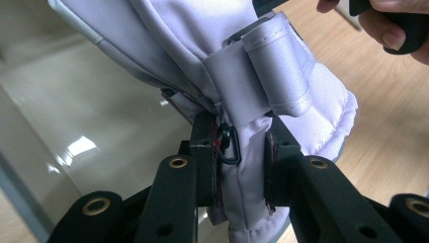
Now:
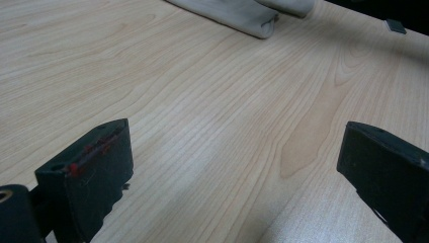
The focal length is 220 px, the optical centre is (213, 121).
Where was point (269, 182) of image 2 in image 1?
[357, 114]
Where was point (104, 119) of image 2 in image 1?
hidden
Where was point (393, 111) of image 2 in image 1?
[417, 99]
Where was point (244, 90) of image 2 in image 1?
[348, 65]
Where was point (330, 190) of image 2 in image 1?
[379, 125]
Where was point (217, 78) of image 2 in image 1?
[335, 53]
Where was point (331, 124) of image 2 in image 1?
[386, 96]
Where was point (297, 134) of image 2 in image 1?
[370, 97]
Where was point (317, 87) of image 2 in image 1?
[383, 74]
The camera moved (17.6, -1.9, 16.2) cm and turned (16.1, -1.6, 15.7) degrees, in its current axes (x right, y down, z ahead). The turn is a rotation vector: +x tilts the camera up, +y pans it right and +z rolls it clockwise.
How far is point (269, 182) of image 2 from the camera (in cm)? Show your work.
Match in image 1: (357, 114)
Lens distortion: small
Corrected for the turn = (357, 114) rotated by (-16.1, 1.6, -15.7) degrees = (368, 135)
Parallax in x = 368 - 269 = 99 px
Pixels from centre = 368 - 213 = 155 px
Depth = (focal length · move right - pixels from centre · move ahead) / parallax = (220 · 17.6 - 155 · 16.2) / 99 = (3872 - 2511) / 99 = 1361 / 99 = 13.7 cm
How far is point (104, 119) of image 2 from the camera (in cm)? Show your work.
Match in image 1: hidden, so can't triangulate
Depth ≈ 15.2 cm
